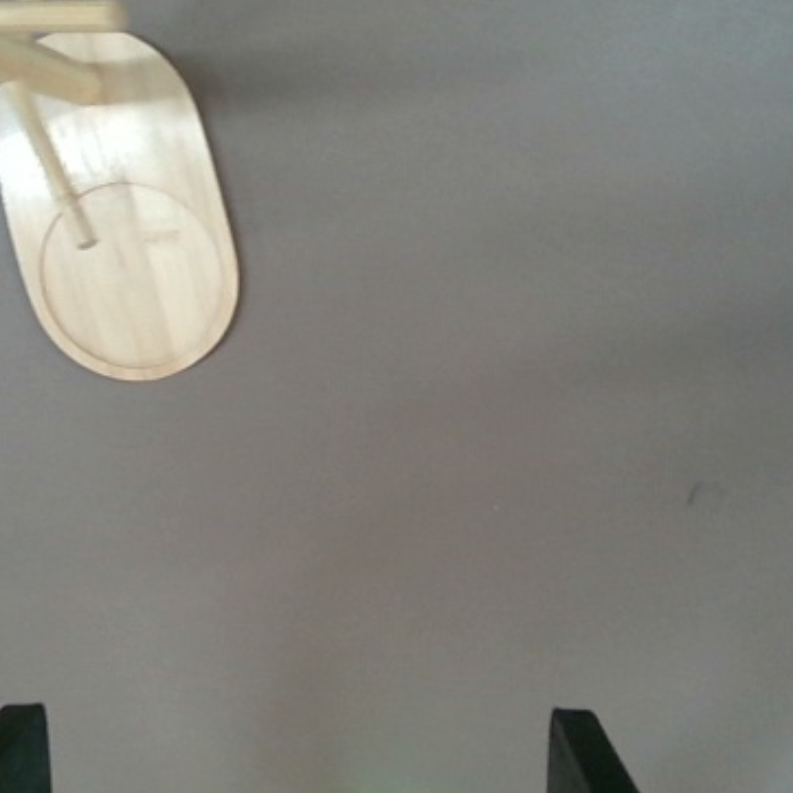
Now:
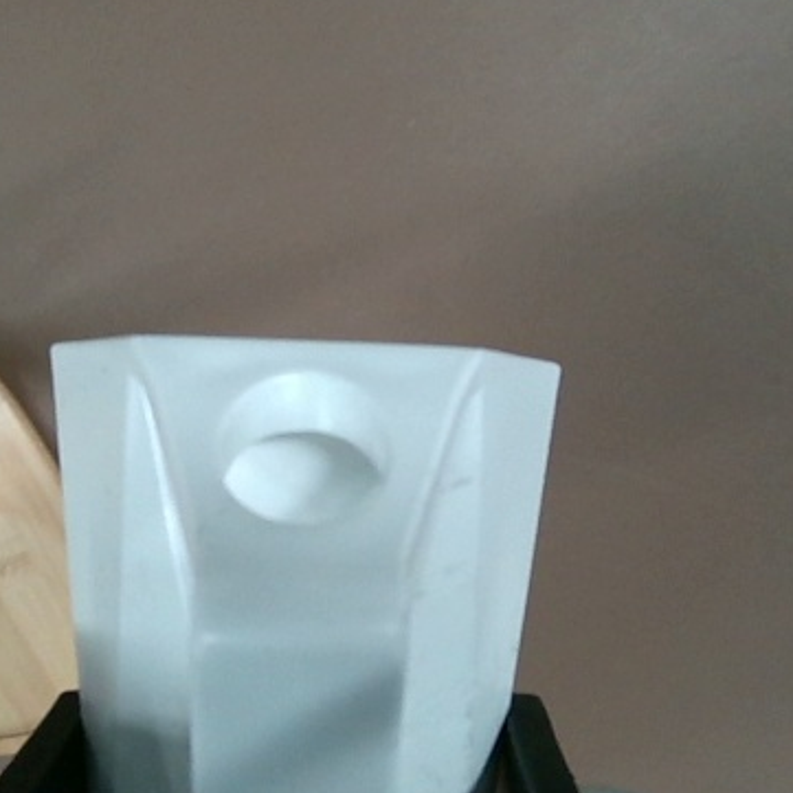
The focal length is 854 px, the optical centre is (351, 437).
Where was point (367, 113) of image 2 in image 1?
out of view
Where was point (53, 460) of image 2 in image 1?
[215, 166]
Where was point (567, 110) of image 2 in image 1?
[650, 7]
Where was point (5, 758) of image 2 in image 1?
[120, 382]
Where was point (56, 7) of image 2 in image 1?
out of view
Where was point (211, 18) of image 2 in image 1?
out of view
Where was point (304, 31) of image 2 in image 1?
out of view
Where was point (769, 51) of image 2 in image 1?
out of view
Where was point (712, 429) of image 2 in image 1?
[684, 271]
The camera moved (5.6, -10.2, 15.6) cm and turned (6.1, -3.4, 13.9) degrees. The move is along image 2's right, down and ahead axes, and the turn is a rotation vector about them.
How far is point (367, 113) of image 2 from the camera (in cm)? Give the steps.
Same point in image 1: out of view, so can't triangulate
Depth ≈ 38.3 cm
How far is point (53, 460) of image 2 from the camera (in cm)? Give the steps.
Same point in image 1: (215, 166)
Lens distortion: small
Without the rotation = (215, 166) rotated by (-6.1, 3.4, -13.9) degrees = (221, 297)
Shift in x = 221 - 53 = 168 px
Pixels from centre = 221 - 351 = -130 px
Depth = (focal length · move right - pixels from centre · move ahead) / shift = (854 · 5.6 - (-130) · 15.6) / 168 = (4782.4 - (-2028)) / 168 = 6810.4 / 168 = 40.5 cm
